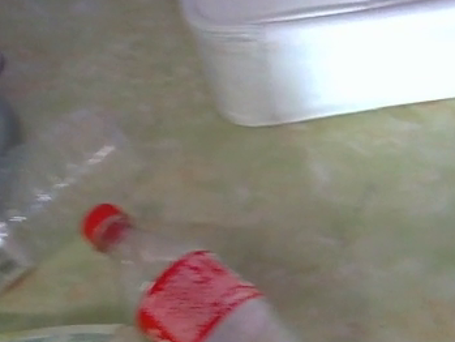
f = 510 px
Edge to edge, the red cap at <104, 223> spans 3.0 cm.
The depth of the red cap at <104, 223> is 32.9 cm.
